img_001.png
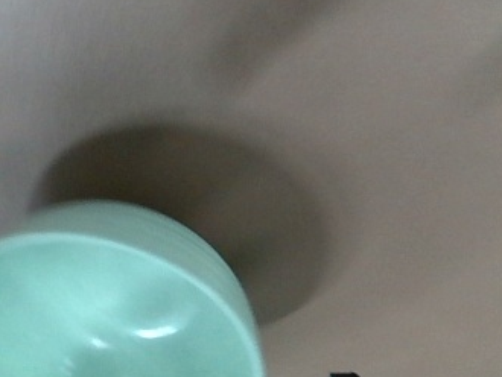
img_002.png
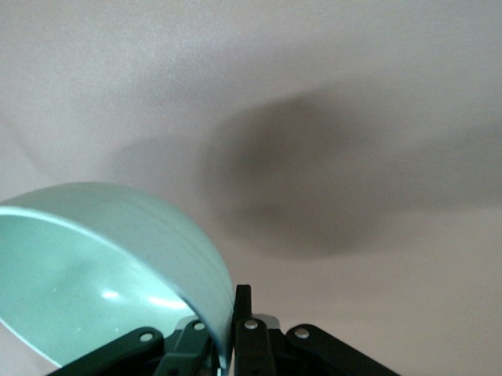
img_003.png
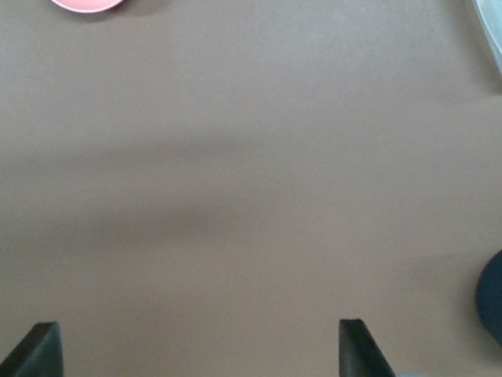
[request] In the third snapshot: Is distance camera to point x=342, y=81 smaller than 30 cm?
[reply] No
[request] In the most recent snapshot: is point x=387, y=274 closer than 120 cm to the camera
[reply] Yes
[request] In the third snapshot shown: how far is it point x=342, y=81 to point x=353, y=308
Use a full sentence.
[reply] Measured point to point, point x=342, y=81 and point x=353, y=308 are 30 cm apart.
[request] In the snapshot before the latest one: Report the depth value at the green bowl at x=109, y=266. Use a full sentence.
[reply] Seen from the camera, the green bowl at x=109, y=266 lies at a depth of 18 cm.
